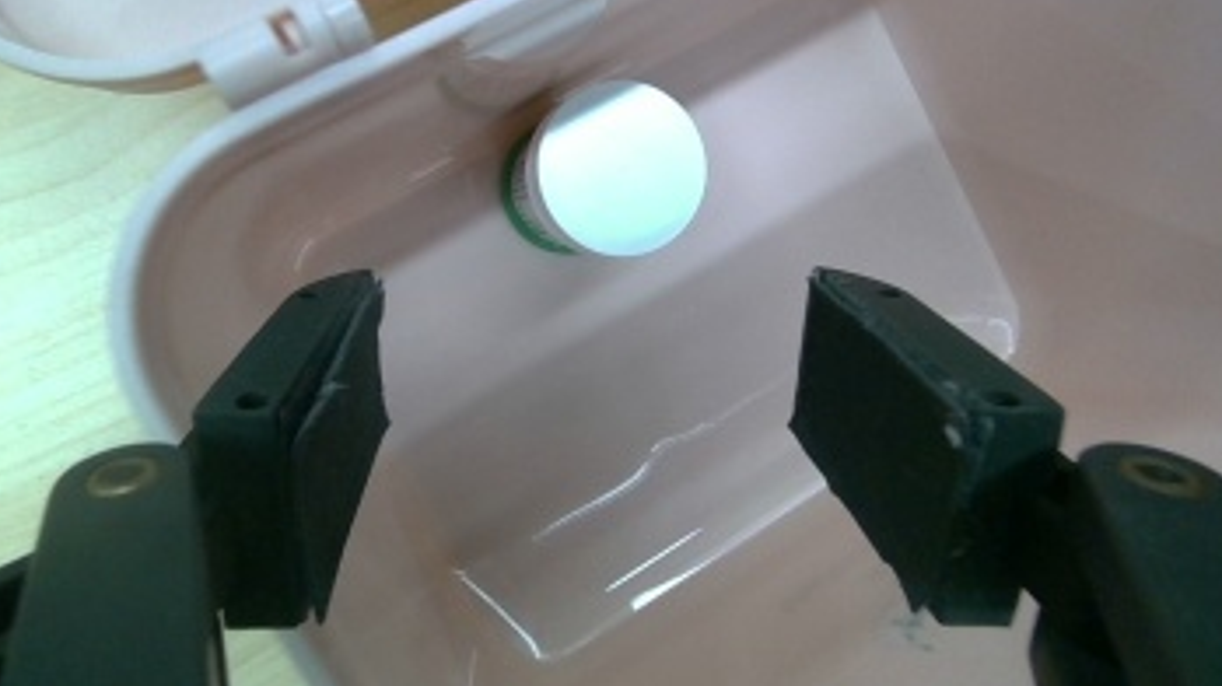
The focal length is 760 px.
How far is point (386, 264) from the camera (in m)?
0.215
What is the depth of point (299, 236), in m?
0.208
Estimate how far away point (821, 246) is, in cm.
24.1
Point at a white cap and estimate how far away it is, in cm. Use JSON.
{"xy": [621, 169], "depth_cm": 17.1}
